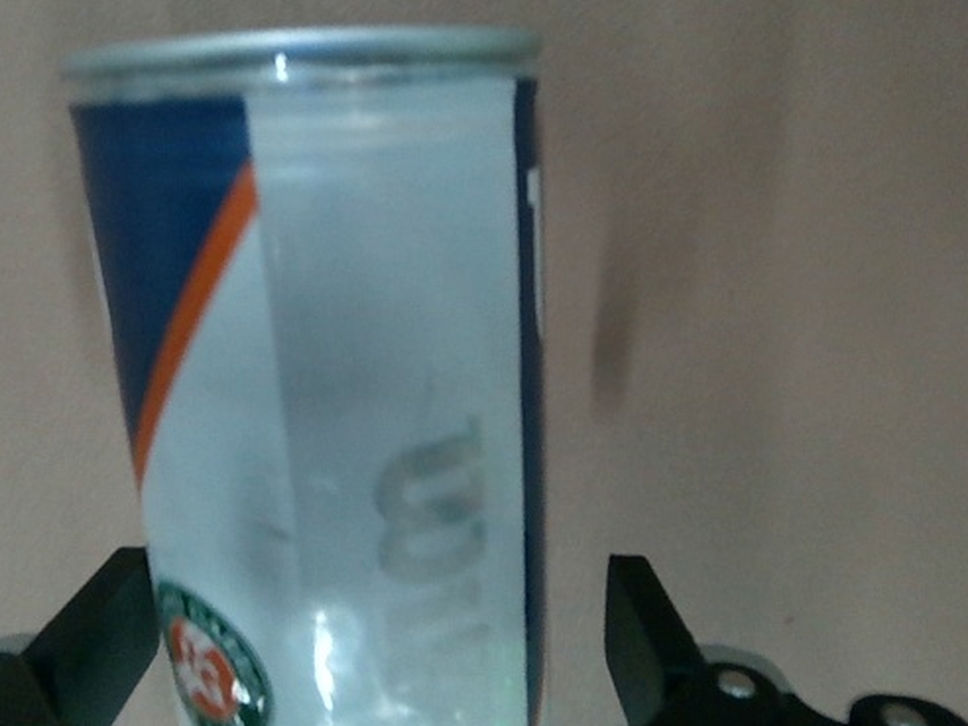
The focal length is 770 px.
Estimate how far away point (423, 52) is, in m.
0.156
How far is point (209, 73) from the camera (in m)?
0.094
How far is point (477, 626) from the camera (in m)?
0.119
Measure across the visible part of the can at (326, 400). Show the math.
True span ≈ 7.1 cm
Endpoints: (122, 402), (539, 398)
Apparent span = sqrt((539 - 122)^2 + (402 - 398)^2) = 417 px
